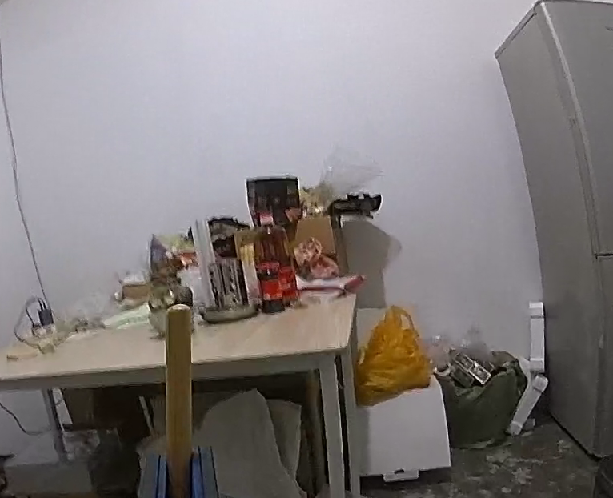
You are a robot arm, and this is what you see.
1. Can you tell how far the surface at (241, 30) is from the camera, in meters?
2.23 m
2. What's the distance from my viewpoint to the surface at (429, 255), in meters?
2.16 m
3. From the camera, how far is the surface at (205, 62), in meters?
2.26 m
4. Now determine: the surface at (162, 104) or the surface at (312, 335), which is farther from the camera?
the surface at (162, 104)
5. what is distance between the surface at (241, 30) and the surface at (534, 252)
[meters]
1.68 m
